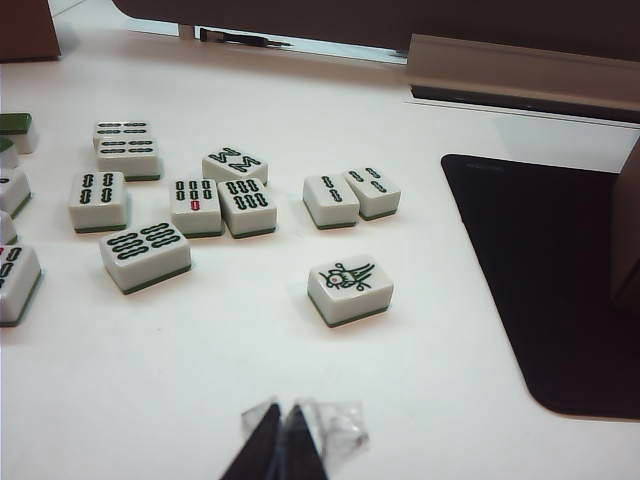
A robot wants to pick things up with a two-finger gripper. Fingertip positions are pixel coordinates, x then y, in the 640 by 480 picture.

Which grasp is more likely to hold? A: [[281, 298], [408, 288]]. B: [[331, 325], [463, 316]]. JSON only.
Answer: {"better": "A", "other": "finger_hits_object"}

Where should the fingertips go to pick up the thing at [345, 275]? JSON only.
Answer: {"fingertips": [[320, 258], [384, 340]]}

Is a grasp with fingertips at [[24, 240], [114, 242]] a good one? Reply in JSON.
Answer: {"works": false, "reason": "misses"}

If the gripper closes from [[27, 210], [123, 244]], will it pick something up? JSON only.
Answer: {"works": false, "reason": "slips"}

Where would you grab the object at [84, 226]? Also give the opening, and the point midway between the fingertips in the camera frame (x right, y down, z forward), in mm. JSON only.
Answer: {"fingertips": [[58, 211], [144, 205]], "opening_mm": 55, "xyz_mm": [-160, -23, 323]}

